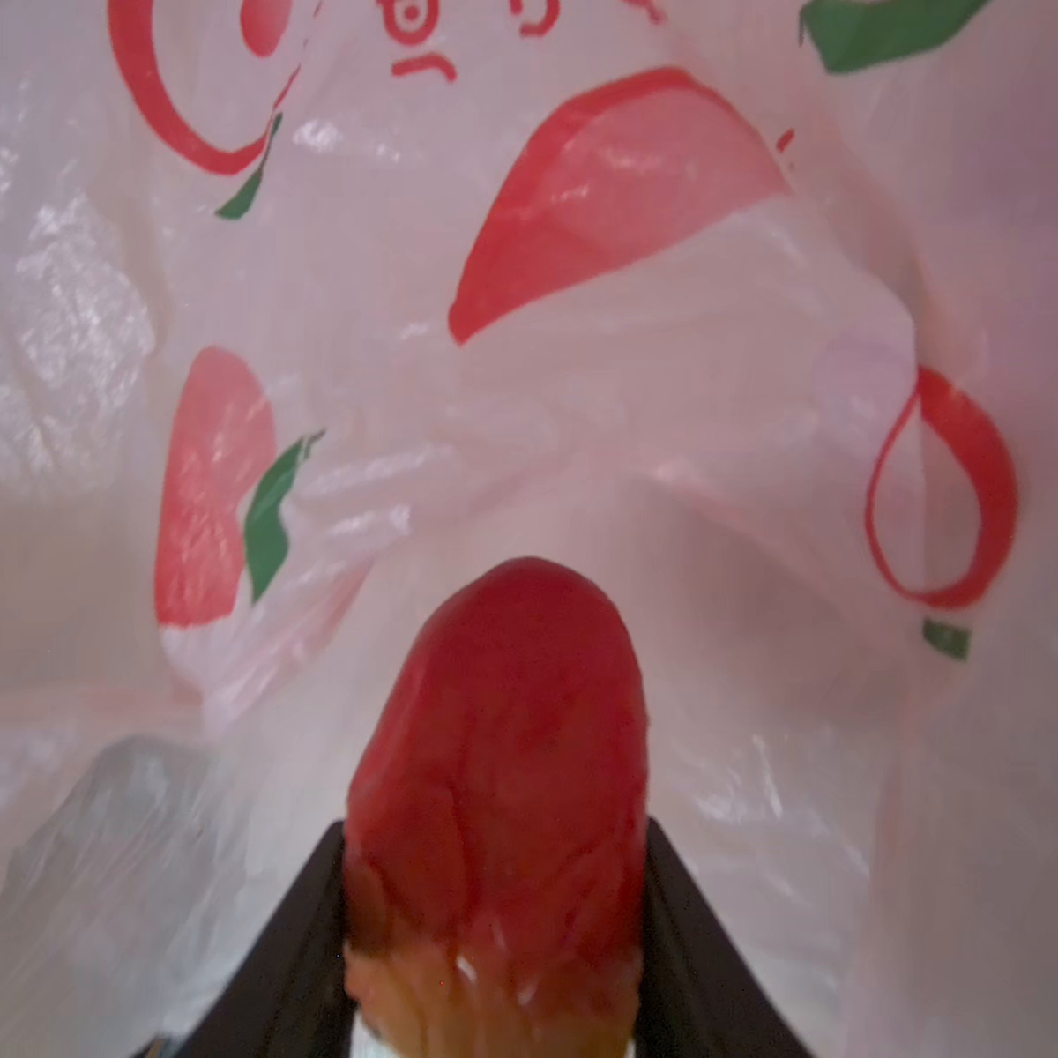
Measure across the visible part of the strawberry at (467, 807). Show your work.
Actual size ≈ 4.0 cm
Edges: (349, 805), (646, 812)
Size in pixels = √((646 − 349)² + (812 − 805)²) = 297 px
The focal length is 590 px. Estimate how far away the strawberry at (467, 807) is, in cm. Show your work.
Depth = focal length × actual size / size in pixels = 590 × 4.0 / 297 = 7.9 cm
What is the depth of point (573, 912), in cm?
7.3
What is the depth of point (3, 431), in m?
0.155
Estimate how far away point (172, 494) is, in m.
0.151
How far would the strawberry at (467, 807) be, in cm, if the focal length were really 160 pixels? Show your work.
Depth = focal length × actual size / size in pixels = 160 × 4.0 / 297 = 2.2 cm
